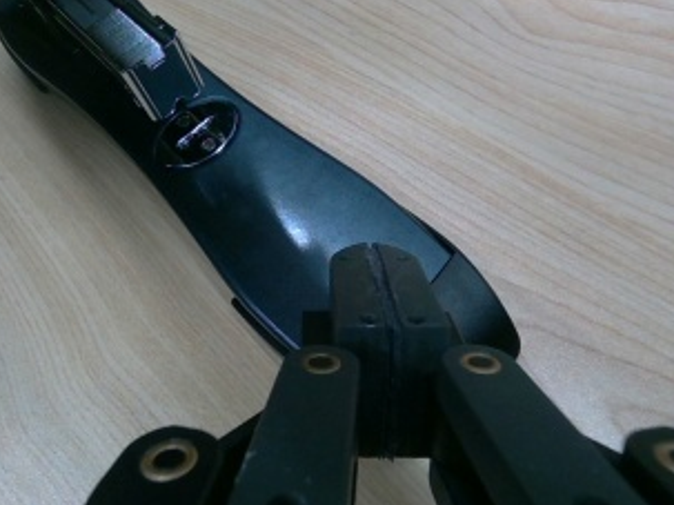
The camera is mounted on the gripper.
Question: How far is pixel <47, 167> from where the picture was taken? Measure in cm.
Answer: 17.2 cm.

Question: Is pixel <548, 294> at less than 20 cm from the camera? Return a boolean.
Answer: True

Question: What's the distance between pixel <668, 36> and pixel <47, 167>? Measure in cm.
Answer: 21.7 cm.

